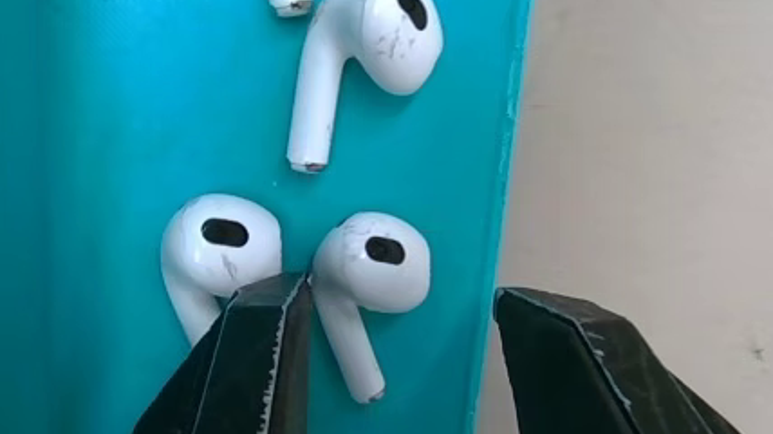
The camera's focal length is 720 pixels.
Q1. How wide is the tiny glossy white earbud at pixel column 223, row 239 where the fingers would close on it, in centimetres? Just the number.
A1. 1.8

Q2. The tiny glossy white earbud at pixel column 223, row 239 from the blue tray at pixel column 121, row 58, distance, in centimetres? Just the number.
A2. 2.8

